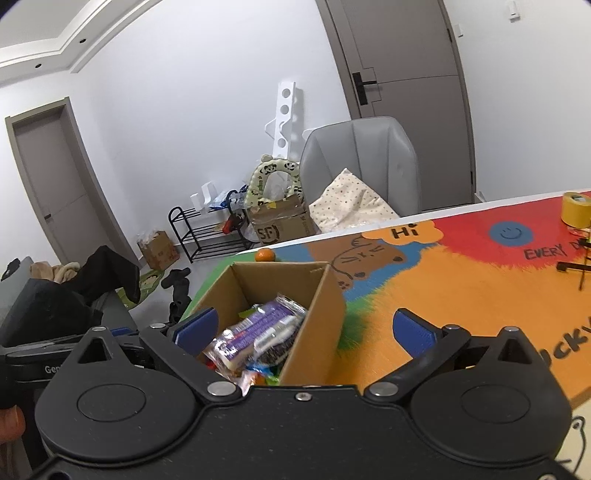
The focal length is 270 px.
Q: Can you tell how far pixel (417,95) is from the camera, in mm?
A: The depth is 1597 mm.
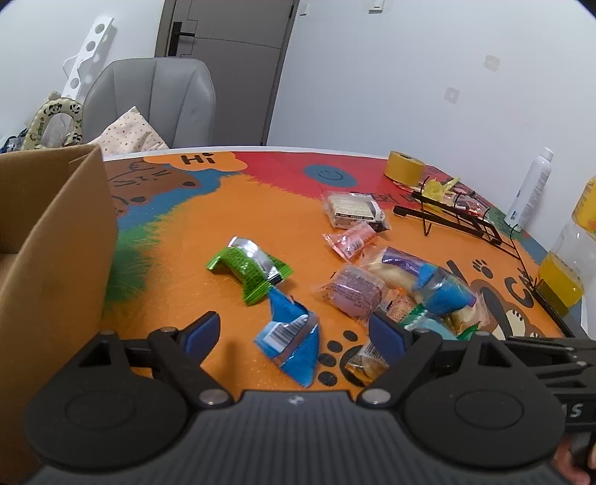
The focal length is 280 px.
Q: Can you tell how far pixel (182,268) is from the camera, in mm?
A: The depth is 223 mm.
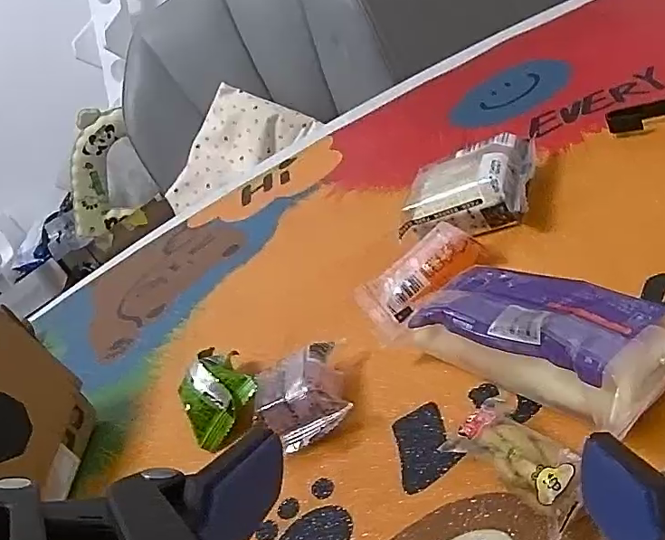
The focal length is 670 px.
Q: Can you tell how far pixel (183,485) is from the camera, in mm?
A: The depth is 106 mm.
